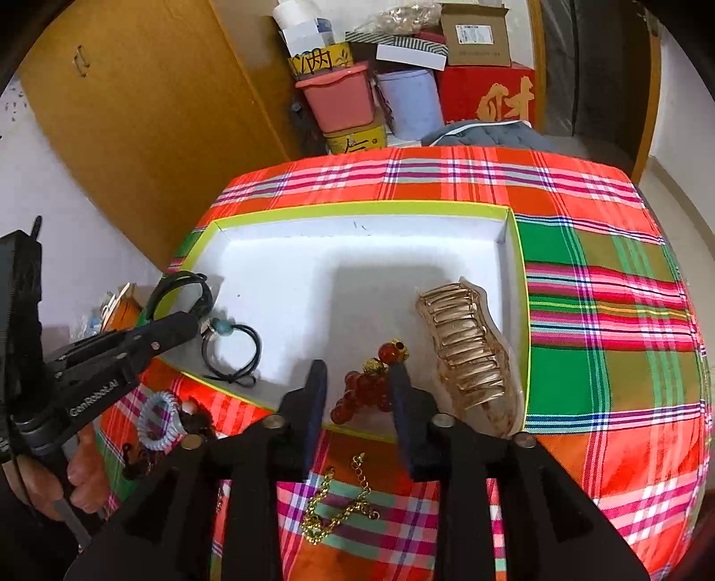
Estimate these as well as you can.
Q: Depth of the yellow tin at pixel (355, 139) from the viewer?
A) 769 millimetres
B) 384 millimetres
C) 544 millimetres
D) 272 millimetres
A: A
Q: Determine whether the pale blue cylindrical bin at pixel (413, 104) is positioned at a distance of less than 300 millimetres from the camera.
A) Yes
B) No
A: B
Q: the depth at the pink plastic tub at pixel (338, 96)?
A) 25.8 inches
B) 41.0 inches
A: A
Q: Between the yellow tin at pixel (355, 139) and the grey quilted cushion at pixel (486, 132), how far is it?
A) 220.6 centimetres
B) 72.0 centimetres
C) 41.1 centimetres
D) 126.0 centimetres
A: C
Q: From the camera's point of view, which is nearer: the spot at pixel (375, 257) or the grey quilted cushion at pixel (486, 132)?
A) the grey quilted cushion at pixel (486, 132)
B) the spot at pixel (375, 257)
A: B
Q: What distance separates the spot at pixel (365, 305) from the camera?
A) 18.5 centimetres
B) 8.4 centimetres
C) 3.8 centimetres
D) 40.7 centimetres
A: A
